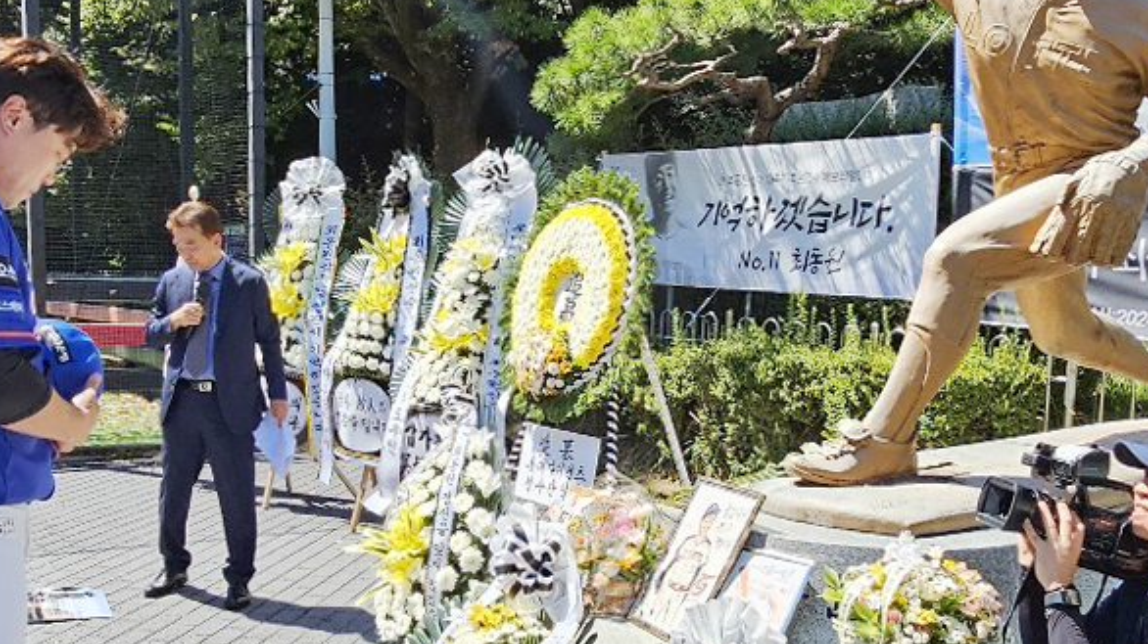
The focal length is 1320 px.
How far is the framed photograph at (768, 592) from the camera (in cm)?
373.4
